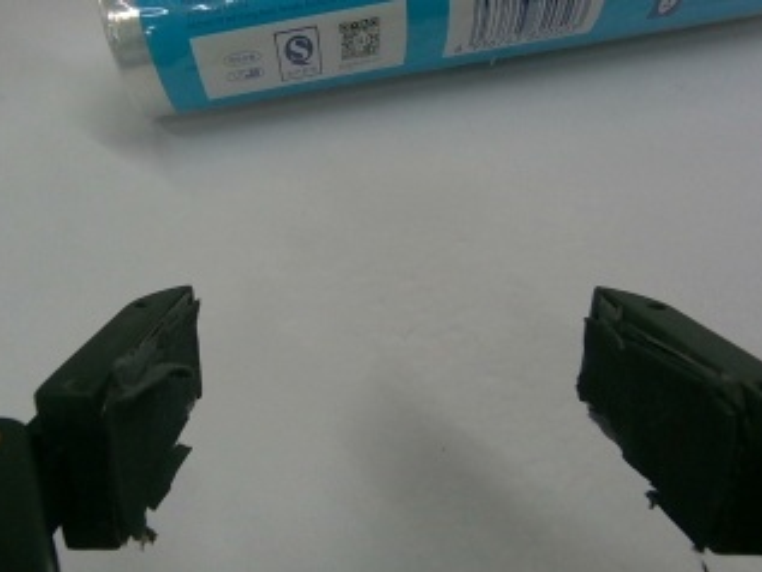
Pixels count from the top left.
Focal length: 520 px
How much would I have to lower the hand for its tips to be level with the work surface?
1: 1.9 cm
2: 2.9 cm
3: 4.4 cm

3: 4.4 cm

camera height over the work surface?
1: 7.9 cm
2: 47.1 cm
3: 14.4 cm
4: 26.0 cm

3: 14.4 cm

